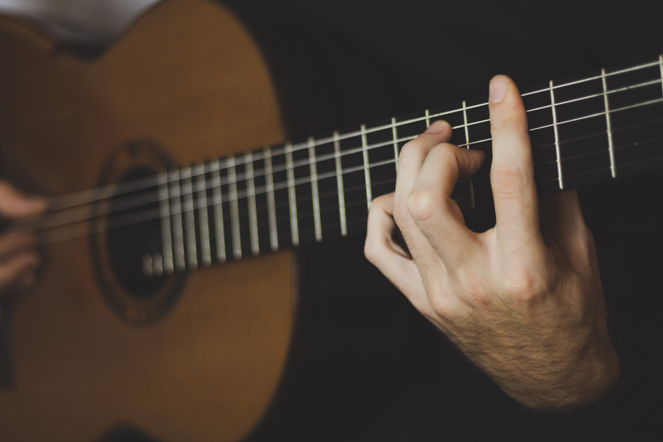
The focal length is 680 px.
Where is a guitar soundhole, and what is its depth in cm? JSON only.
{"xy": [134, 236], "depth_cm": 44.8}
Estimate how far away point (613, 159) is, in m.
0.27
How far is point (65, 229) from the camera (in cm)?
47.5
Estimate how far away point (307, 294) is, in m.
0.36
